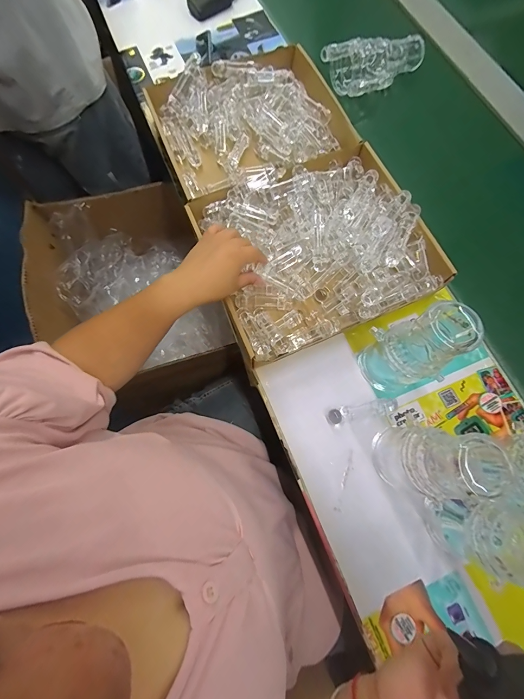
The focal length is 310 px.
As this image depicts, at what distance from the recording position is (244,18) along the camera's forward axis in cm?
67.8

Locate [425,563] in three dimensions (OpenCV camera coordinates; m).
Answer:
(0.202, 0.265, 0.378)

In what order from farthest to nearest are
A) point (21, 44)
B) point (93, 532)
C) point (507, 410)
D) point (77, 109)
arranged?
point (77, 109), point (21, 44), point (507, 410), point (93, 532)

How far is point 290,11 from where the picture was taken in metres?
1.03

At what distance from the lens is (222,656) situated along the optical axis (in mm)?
224

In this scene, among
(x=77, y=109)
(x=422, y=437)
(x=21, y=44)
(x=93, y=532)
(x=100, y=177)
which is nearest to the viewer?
(x=93, y=532)

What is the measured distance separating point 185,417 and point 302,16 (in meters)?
1.38

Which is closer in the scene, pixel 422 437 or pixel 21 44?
pixel 422 437

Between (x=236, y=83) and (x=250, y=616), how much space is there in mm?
779

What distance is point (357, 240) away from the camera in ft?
1.45

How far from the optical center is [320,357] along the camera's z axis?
453 mm

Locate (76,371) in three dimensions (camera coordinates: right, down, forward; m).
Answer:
(-0.202, 0.024, 0.332)

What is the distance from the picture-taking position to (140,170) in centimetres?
84.4

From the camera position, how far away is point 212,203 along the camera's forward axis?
48.2cm

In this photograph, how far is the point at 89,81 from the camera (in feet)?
2.00

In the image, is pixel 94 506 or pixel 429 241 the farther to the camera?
pixel 429 241

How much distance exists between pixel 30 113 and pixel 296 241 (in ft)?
1.99

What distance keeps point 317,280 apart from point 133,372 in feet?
0.98

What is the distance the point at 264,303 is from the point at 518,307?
791 millimetres

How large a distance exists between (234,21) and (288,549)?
1.05 m

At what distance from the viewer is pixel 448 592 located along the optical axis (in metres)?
0.37

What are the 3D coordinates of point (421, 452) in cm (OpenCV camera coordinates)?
(15.7, 10.1, 30.0)
